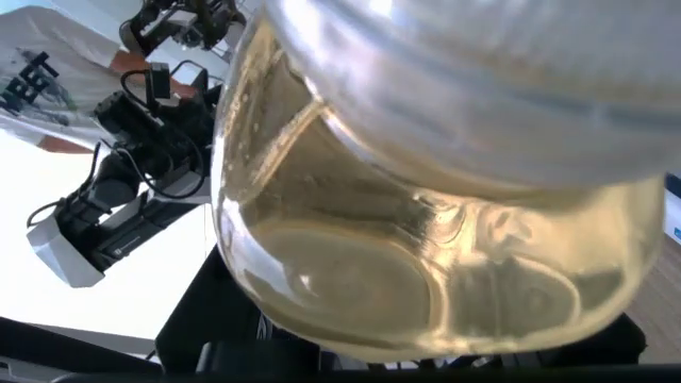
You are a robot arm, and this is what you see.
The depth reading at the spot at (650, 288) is 30.1 cm.
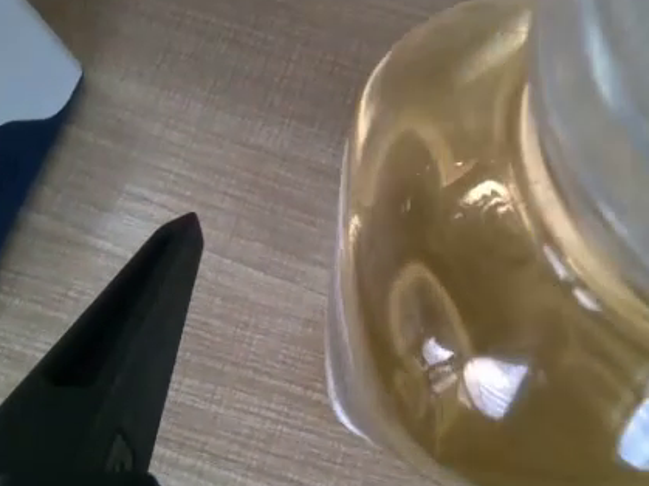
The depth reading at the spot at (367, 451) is 17.6 cm.
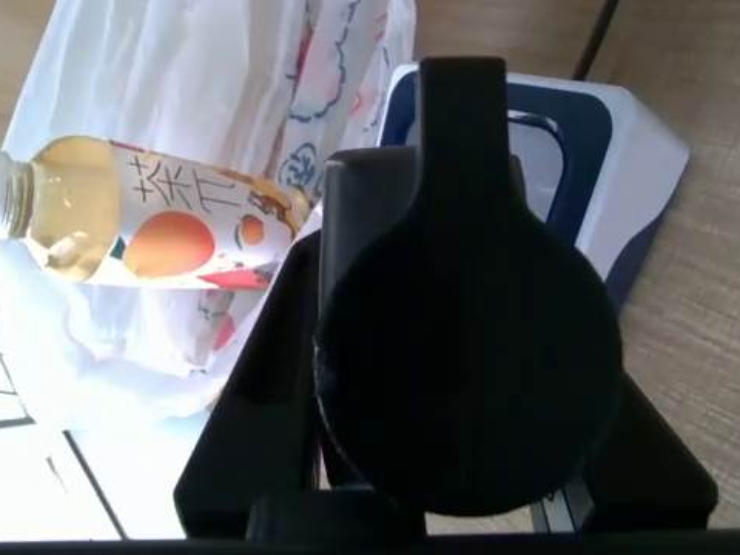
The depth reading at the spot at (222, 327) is 34.9 cm.
